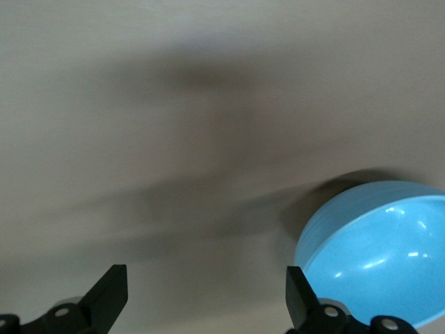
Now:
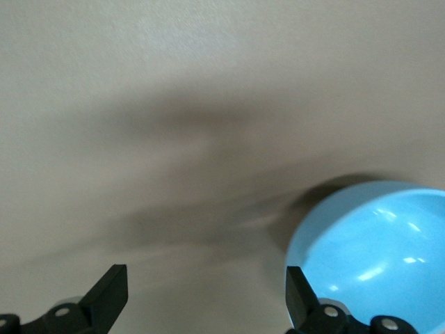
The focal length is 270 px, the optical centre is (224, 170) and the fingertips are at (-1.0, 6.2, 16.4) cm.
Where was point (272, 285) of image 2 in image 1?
[280, 265]
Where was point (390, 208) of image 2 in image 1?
[401, 207]
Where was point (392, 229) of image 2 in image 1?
[400, 225]
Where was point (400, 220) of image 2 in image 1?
[409, 218]
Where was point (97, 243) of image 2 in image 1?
[104, 214]
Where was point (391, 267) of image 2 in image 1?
[396, 259]
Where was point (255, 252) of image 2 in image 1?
[265, 233]
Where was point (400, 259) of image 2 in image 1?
[405, 252]
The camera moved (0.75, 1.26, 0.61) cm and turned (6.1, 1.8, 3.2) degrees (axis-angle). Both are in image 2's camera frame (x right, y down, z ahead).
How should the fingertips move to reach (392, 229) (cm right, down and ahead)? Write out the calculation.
In image 1: (400, 225)
Lens distortion: small
Without the rotation = (400, 225) rotated by (-6.1, -1.8, -3.2) degrees = (396, 244)
Shift in y = 244 − 229 = 15 px
Pixels from centre = 244 − 170 = 74 px
Depth = (focal length × move down − pixels from centre × move ahead) / shift = (270 × 1.26 − 74 × 0.61) / 15 = (340.2 − 45.14) / 15 = 295.06 / 15 = 19.7 cm
Right of the camera ≈ 12.4 cm
Down from the camera ≈ 4.4 cm
Offset = (right, down, depth) − fingertips = (12.4, 4.4, 19.7) − (-1.0, 6.2, 16.4) = (13.4, -1.8, 3.3) cm
Is that point where the fingertips would close? no
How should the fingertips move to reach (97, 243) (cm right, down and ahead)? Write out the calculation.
In image 1: (104, 214)
Lens distortion: too large to triangulate
Depth ≈ 19.8 cm
Right of the camera ≈ -9.4 cm
Down from the camera ≈ 5.5 cm
Offset = (right, down, depth) − fingertips = (-9.4, 5.5, 19.8) − (-1.0, 6.2, 16.4) = (-8.4, -0.7, 3.4) cm
Is that point where the fingertips would close? no
